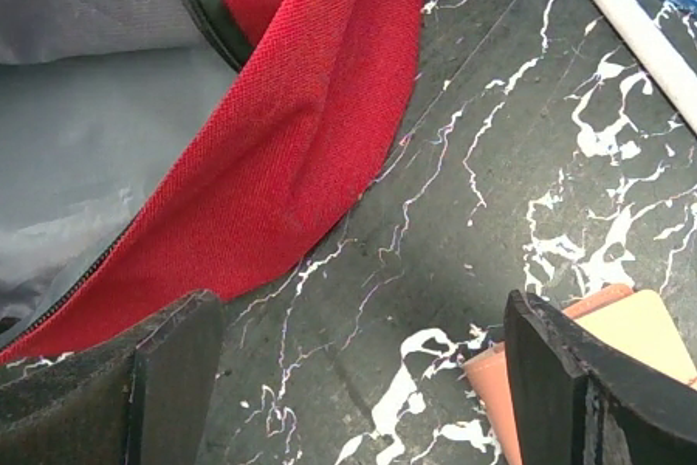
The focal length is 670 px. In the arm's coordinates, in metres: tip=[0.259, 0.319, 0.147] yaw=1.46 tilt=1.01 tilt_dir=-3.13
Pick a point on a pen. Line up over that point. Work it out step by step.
Pen: pixel (660, 58)
Going straight down, the gripper lands at: (433, 309)
Error right in the image ≈ 0.093 m
Error up in the image ≈ 0.097 m
Image right, in the arm's axes = (cos(yaw), sin(yaw)) = (cos(1.46), sin(1.46)) = (0.111, 0.994)
Image up, in the arm's axes = (-sin(yaw), cos(yaw)) = (-0.994, 0.111)
Move = error right × image right + error up × image up = 0.093 × (0.111, 0.994) + 0.097 × (-0.994, 0.111) = (-0.086, 0.103) m
New position = tip + move = (0.259, 0.319) + (-0.086, 0.103) = (0.173, 0.422) m
Length of the move = √((-0.086)² + 0.103²) = 0.134 m
Lined up before the move (within 0.02 m)? 0.134 ≥ 0.02, so no
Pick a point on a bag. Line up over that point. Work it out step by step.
Bag: pixel (76, 41)
Going straight down, the gripper lands at: (433, 309)
Error right in the image ≈ -0.128 m
Error up in the image ≈ 0.103 m
Image right, in the arm's axes = (cos(yaw), sin(yaw)) = (cos(1.46), sin(1.46)) = (0.111, 0.994)
Image up, in the arm's axes = (-sin(yaw), cos(yaw)) = (-0.994, 0.111)
Move = error right × image right + error up × image up = -0.128 × (0.111, 0.994) + 0.103 × (-0.994, 0.111) = (-0.117, -0.116) m
New position = tip + move = (0.259, 0.319) + (-0.117, -0.116) = (0.142, 0.203) m
Length of the move = √((-0.117)² + (-0.116)²) = 0.165 m
Lined up before the move (within 0.02 m)? 0.165 ≥ 0.02, so no
